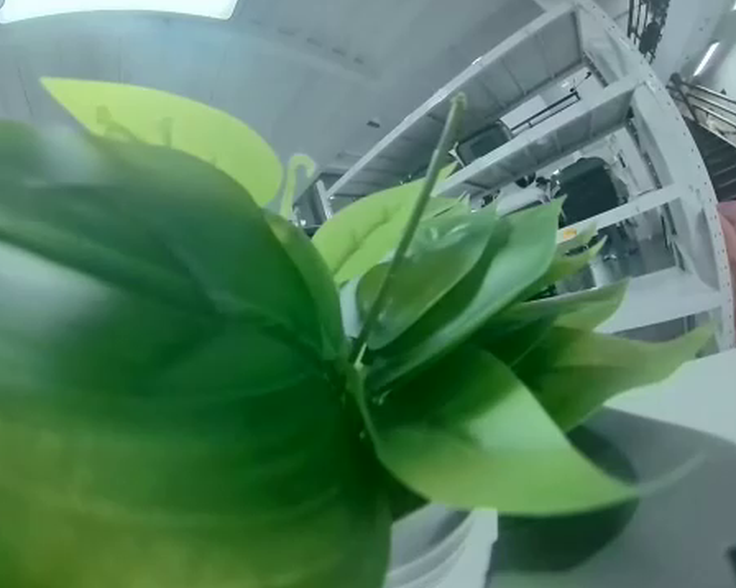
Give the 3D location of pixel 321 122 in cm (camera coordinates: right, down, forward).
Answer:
(-44.7, -175.1, 215.1)

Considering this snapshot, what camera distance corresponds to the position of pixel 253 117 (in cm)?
177.5

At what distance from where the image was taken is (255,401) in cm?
6.3

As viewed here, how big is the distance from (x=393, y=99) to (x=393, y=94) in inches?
2.87

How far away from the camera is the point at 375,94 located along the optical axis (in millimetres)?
1913

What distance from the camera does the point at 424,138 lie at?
138.5 cm

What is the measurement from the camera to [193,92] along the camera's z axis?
1.25 metres

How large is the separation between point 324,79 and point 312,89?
0.14m

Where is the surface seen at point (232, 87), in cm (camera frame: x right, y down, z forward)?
(-102.8, -160.7, 137.5)

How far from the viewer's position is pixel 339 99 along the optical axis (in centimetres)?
189.9

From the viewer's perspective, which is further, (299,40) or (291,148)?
(291,148)

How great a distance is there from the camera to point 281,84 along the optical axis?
1537 millimetres

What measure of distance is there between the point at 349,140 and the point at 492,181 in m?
1.92

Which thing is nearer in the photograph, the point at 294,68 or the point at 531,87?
the point at 531,87

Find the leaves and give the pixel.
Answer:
(110, 395)

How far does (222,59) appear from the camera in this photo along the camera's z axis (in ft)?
3.62

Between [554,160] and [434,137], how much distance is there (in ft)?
2.42

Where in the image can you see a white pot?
(446,564)

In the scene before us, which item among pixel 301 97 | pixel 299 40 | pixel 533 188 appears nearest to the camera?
pixel 533 188
